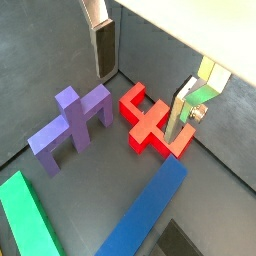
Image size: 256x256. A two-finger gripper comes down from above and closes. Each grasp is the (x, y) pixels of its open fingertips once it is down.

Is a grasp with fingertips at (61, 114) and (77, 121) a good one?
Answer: No

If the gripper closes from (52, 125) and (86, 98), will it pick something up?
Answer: Yes

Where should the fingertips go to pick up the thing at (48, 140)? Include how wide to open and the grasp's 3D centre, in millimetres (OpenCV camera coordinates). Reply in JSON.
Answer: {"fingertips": [[49, 111], [89, 125]], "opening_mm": 80, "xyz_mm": [-98, -14, 275]}

